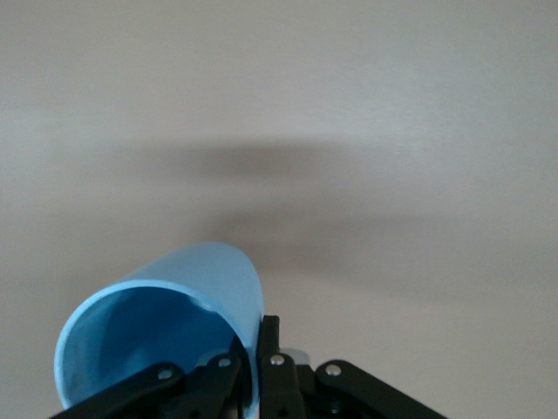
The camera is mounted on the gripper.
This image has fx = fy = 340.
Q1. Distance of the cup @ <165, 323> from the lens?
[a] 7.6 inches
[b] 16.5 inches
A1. [a] 7.6 inches

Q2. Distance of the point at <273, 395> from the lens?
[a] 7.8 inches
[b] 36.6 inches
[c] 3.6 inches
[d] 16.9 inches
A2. [c] 3.6 inches

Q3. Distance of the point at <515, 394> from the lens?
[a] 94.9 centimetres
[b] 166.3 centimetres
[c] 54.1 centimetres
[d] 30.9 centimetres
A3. [d] 30.9 centimetres

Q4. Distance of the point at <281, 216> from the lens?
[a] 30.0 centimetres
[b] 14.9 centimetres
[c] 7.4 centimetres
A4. [a] 30.0 centimetres

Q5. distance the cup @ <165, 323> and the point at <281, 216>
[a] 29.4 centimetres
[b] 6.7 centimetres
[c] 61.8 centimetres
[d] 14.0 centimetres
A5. [d] 14.0 centimetres

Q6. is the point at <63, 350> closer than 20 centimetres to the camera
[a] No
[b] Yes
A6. [b] Yes

